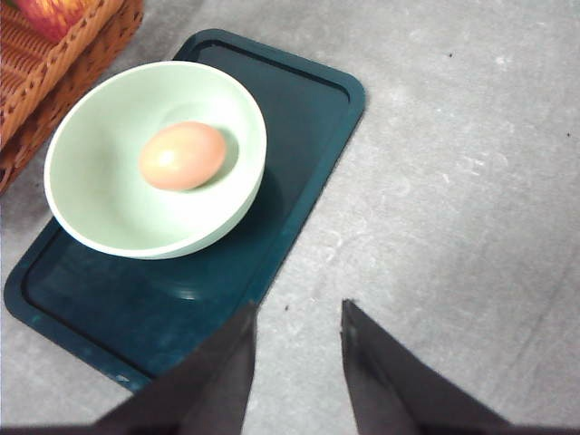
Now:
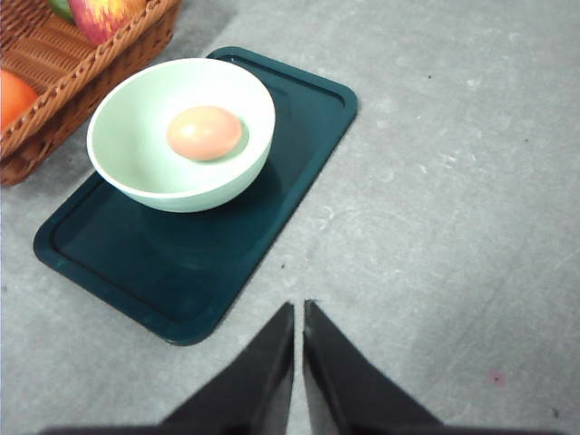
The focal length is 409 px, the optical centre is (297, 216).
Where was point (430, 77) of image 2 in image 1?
[450, 56]
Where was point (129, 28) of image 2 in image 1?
[84, 24]
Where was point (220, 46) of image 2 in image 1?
[199, 29]
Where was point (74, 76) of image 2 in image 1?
[24, 94]
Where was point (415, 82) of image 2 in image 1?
[433, 62]
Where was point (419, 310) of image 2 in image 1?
[445, 358]
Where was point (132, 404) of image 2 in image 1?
out of view
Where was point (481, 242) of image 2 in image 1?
[516, 269]
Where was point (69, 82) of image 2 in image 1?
[18, 103]
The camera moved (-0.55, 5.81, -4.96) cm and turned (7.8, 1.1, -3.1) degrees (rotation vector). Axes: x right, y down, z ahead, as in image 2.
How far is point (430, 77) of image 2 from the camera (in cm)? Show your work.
In image 1: (450, 56)
Lens distortion: small
Without the rotation = (450, 56) rotated by (-7.8, -1.1, 3.1) degrees = (442, 126)
Shift in y = 126 - 77 = 49 px
Pixels from centre = 126 - 216 = -90 px
Depth = (focal length · move down - pixels from centre · move ahead) / shift = (409 · 5.81 - (-90) · (-4.96)) / 49 = (2376.29 - 446.4) / 49 = 1929.89 / 49 = 39.4 cm
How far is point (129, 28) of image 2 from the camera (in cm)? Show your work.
In image 1: (84, 24)
Lens distortion: small
Without the rotation = (84, 24) rotated by (-7.8, -1.1, 3.1) degrees = (95, 76)
Shift in y = 76 - 28 = 48 px
Pixels from centre = 76 - 216 = -140 px
Depth = (focal length · move down - pixels from centre · move ahead) / shift = (409 · 5.81 - (-140) · (-4.96)) / 48 = (2376.29 - 694.4) / 48 = 1681.89 / 48 = 35.0 cm
